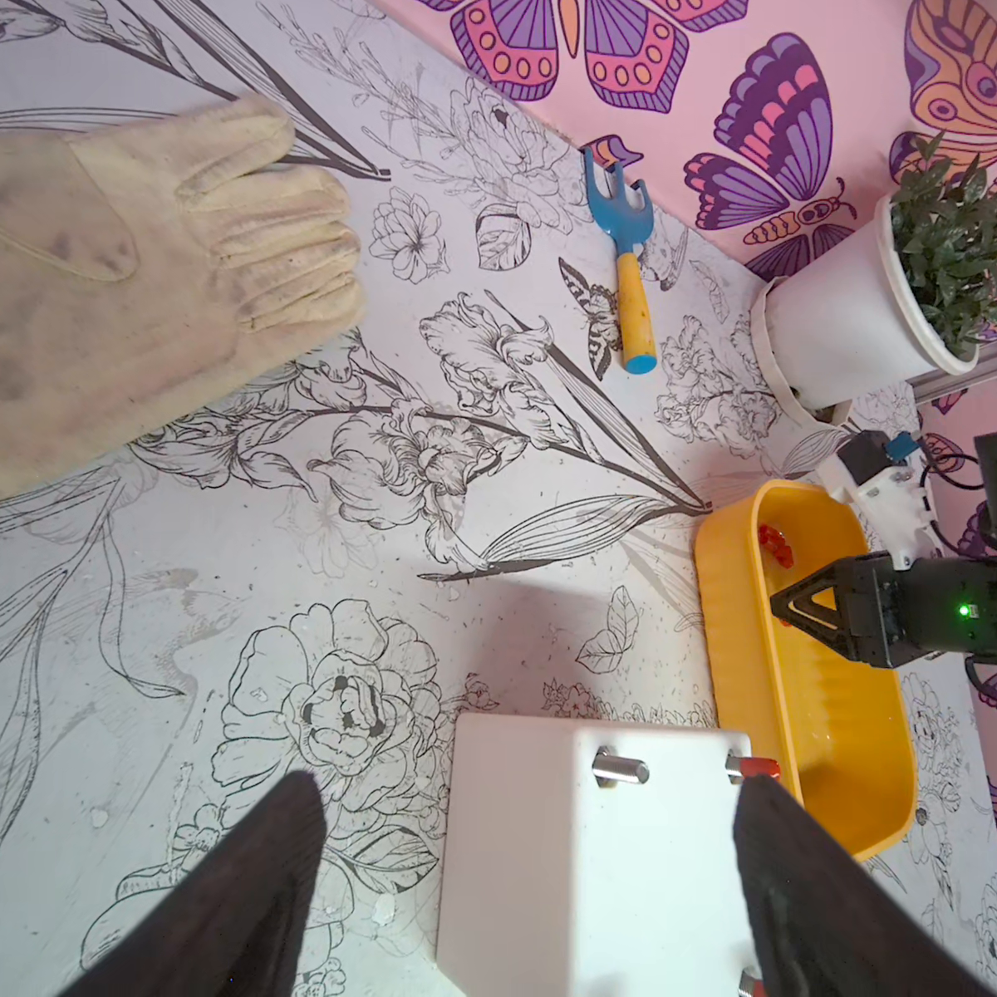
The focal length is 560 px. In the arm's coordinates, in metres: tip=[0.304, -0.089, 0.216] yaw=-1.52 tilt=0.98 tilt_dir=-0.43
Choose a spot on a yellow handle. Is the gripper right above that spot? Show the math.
Yellow handle: pixel (640, 358)
Spot straight below the gripper: (278, 749)
Error right in the image ≈ 0.223 m
Error up in the image ≈ 0.257 m
Image right, in the arm's axes = (cos(yaw), sin(yaw)) = (cos(-1.52), sin(-1.52)) = (0.051, -0.999)
Image up, in the arm's axes = (-sin(yaw), cos(yaw)) = (0.999, 0.051)
Move = error right × image right + error up × image up = 0.223 × (0.051, -0.999) + 0.257 × (0.999, 0.051) = (0.268, -0.210) m
Target = tip + move = (0.304, -0.089) + (0.268, -0.210) = (0.572, -0.299) m
Distance to move = √(0.268² + (-0.210)²) = 0.340 m
Lined up (within 0.02 m)? 0.340 ≥ 0.02, so no
